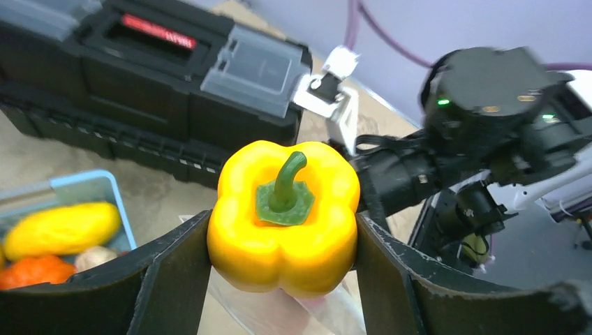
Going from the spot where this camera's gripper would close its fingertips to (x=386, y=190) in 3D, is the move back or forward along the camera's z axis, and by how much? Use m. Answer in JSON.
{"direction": "forward", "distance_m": 0.086}

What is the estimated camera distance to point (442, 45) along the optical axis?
0.681 m

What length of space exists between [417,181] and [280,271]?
16.0 cm

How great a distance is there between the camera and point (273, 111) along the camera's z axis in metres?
0.359

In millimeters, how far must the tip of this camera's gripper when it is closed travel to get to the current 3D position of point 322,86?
112

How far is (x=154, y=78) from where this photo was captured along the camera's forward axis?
0.331m

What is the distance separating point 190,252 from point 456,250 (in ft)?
1.985

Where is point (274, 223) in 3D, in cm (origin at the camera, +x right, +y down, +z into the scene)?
(-1.0, 2.2, 12.1)

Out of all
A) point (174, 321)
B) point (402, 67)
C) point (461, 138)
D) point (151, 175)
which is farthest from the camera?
point (402, 67)

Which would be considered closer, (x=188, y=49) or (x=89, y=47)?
(x=89, y=47)

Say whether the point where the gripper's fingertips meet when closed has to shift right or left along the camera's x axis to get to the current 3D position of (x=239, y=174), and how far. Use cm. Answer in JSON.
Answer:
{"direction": "left", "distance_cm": 1.8}

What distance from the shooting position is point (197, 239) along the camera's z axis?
11.5 cm

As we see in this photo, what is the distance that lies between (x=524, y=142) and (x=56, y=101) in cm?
49.6

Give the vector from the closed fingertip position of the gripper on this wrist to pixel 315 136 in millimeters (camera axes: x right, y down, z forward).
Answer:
(40, -93, 494)

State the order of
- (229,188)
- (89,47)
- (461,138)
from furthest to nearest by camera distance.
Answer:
1. (89,47)
2. (461,138)
3. (229,188)

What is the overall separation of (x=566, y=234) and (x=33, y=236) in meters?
1.026

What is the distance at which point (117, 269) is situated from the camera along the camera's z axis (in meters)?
0.078

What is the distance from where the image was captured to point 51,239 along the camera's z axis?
1.158 ft

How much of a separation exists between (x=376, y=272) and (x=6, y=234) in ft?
1.557

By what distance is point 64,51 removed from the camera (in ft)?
1.038

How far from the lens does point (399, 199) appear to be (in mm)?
240

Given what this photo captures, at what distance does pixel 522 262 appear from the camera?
62.5 cm

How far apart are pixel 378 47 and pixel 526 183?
1.995 feet

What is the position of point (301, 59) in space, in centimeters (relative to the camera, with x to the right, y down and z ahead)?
(0.3, -15.5, 42.7)

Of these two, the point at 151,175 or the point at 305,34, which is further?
the point at 305,34

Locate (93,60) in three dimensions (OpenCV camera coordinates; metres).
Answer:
(-0.224, -0.117, 0.322)

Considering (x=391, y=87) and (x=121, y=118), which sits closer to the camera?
(x=121, y=118)
